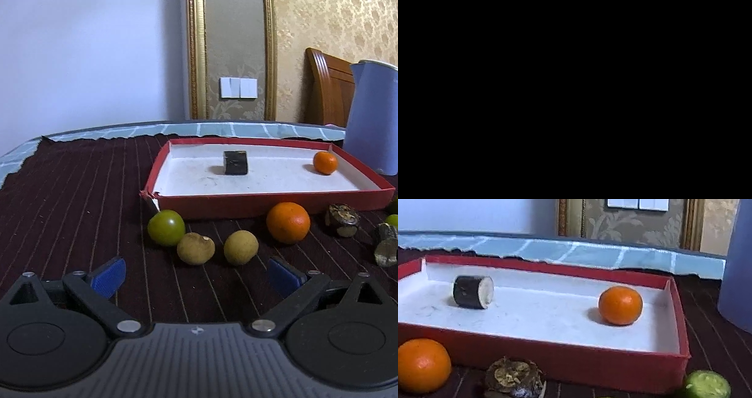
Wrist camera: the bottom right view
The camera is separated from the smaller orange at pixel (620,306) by thirteen inches.
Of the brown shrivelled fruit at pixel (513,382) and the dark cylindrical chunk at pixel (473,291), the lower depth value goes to the brown shrivelled fruit.
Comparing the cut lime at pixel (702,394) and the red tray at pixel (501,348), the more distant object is the red tray.
